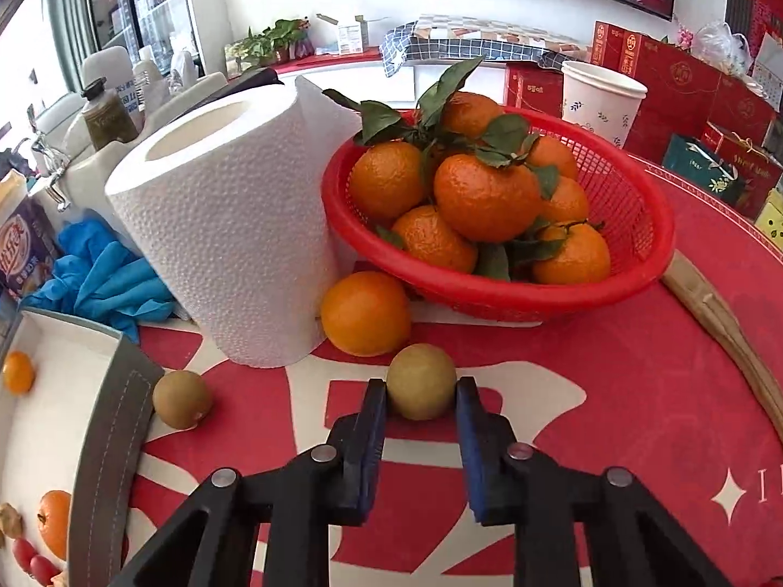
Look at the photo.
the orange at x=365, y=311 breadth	3.4 cm
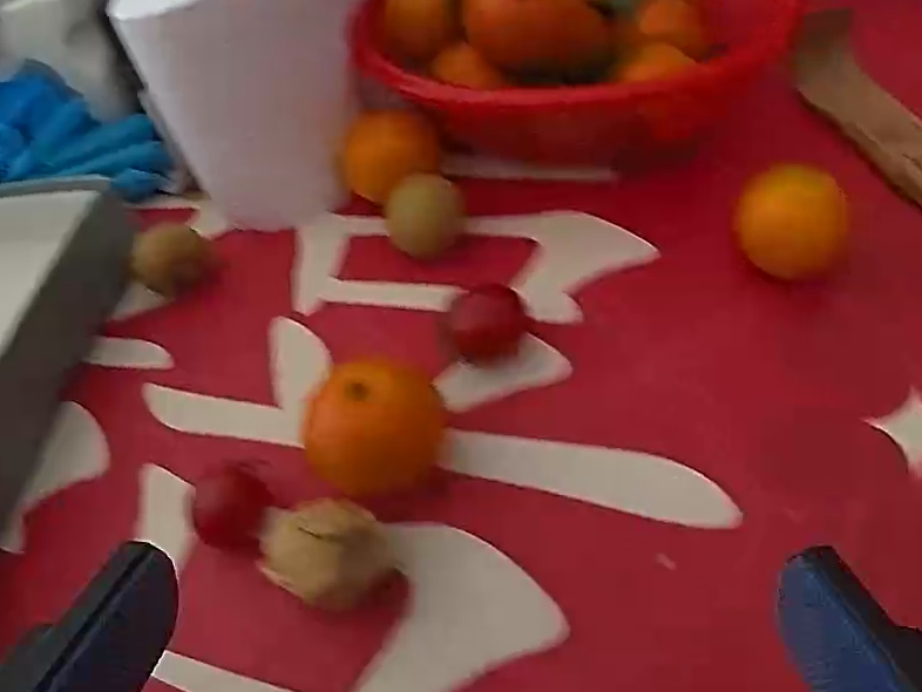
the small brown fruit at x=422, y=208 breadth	2.5 cm
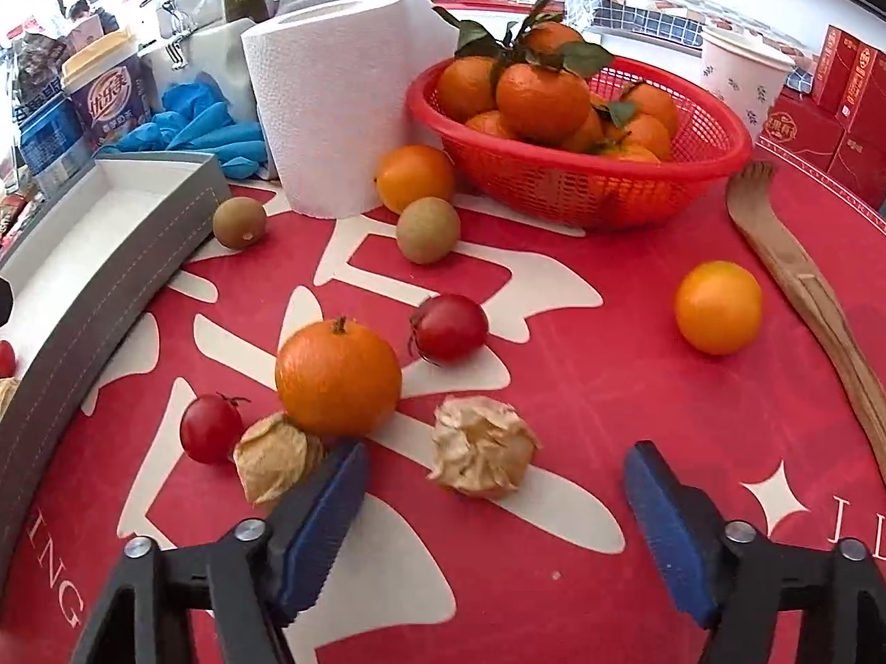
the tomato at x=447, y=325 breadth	2.4 cm
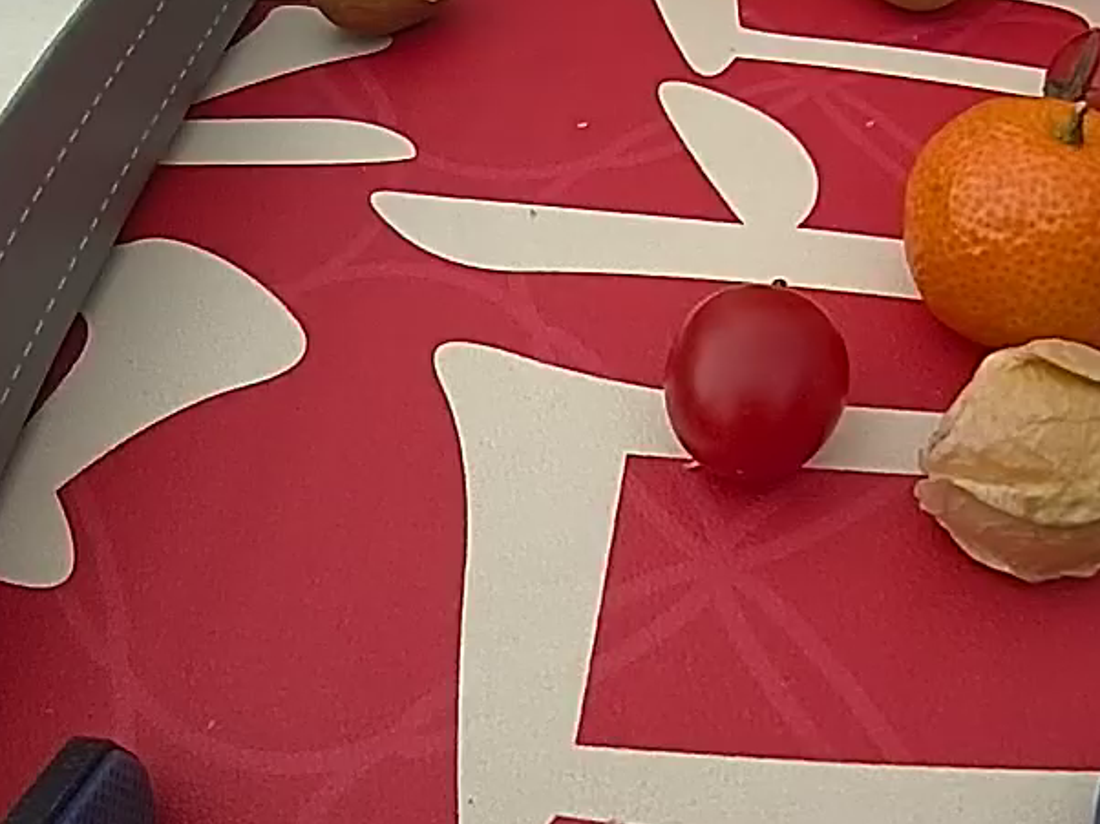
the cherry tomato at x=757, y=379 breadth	2.1 cm
